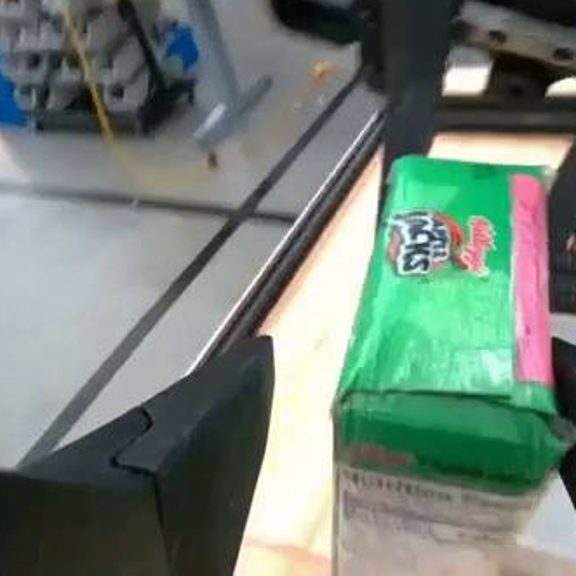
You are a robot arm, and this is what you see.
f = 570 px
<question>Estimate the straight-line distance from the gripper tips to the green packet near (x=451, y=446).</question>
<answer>2.8 centimeters</answer>
